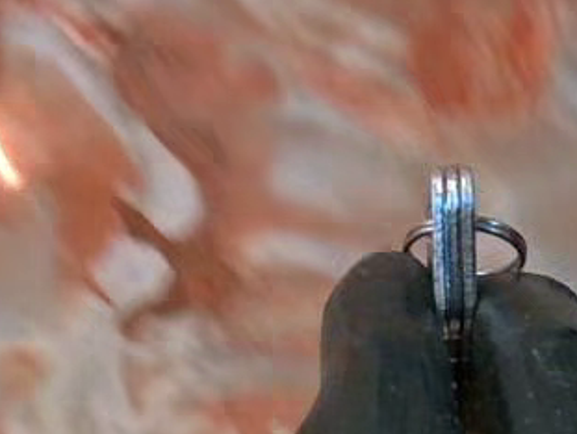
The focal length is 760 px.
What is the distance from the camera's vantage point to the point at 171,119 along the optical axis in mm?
221

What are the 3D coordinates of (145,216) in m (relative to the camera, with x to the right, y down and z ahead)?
(-0.043, 0.000, 0.240)

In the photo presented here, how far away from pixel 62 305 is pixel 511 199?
15.5 centimetres

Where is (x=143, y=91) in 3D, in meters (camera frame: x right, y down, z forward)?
(-0.039, -0.035, 0.219)

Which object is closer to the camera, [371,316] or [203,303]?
[371,316]

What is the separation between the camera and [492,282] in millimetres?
91

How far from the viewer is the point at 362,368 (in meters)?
0.071

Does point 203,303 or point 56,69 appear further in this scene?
point 203,303

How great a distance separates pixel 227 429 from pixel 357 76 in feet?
0.475

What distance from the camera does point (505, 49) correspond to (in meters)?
0.188

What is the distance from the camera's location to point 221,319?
0.254 metres

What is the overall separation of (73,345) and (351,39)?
15.1 cm

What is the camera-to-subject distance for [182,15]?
205 mm

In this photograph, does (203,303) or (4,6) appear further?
(203,303)

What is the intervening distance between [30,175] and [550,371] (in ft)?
0.674

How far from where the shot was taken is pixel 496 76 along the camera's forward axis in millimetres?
192

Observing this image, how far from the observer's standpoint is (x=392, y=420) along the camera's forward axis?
6.3 cm

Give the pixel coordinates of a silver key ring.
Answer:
(457, 225)
